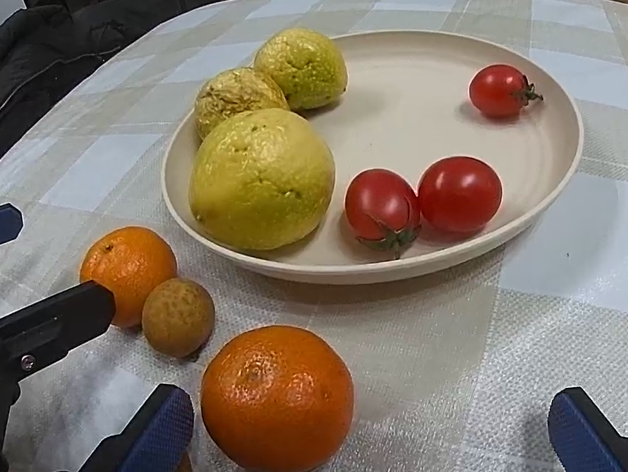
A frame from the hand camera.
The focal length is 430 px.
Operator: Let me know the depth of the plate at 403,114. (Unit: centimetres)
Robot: approximately 24.4 cm
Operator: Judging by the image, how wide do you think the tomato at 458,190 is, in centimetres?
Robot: approximately 3.3 cm
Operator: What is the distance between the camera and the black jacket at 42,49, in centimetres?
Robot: approximately 59.5 cm
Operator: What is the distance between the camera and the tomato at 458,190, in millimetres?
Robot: approximately 160 mm
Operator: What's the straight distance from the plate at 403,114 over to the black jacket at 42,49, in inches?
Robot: approximately 33.2 in
